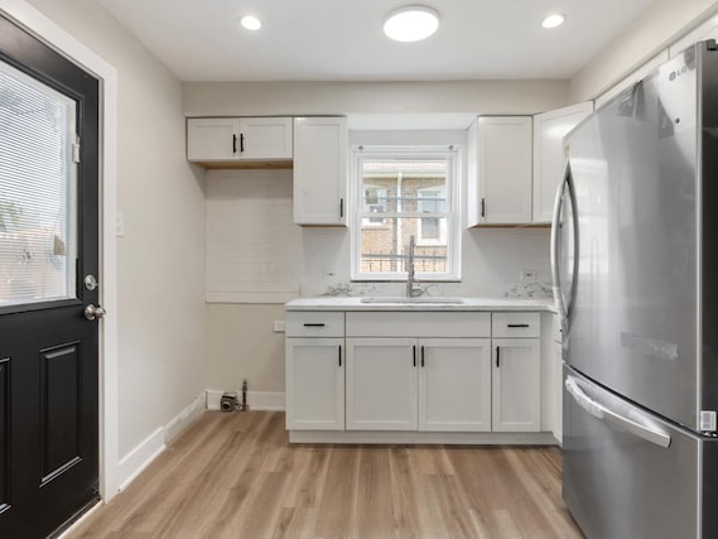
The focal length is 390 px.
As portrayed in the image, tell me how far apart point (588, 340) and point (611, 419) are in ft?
0.93

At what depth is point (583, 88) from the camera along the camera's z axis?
251cm

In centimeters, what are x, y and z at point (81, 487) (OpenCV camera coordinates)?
(-125, 99, 178)

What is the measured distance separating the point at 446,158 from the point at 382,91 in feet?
2.60

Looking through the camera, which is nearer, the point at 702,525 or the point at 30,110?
the point at 702,525

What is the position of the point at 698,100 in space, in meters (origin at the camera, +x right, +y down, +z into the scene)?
(0.85, -0.43, 0.99)

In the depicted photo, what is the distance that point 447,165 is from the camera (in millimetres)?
3208

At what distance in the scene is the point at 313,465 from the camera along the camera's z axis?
225 cm

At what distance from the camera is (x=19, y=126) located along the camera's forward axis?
4.86 ft

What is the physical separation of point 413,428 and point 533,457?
28.5 inches

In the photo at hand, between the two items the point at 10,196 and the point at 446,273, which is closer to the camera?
the point at 10,196

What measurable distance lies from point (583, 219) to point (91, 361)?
2.20m

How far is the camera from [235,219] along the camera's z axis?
310 cm

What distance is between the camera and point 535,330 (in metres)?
2.47

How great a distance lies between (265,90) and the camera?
2747 millimetres

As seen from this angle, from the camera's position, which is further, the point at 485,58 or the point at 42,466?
the point at 485,58

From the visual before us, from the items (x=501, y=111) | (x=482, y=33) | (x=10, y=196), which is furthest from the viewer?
(x=501, y=111)

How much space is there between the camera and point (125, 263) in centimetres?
207

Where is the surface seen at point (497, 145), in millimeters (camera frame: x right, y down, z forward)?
(967, -861, 2733)

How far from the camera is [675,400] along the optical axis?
106cm

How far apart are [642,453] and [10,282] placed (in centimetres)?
224

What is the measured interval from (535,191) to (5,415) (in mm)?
2996

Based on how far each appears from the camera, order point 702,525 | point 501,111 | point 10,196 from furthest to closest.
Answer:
point 501,111
point 10,196
point 702,525
